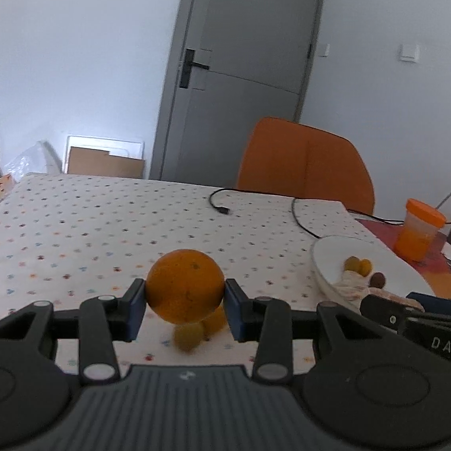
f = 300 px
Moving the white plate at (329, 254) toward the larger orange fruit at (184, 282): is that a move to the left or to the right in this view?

left

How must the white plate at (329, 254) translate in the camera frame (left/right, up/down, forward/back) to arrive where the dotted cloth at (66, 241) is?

left: 347 mm; up: 22 mm; back: 39 mm

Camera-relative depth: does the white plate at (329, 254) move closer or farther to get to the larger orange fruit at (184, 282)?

closer

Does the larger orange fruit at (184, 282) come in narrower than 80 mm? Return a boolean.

true

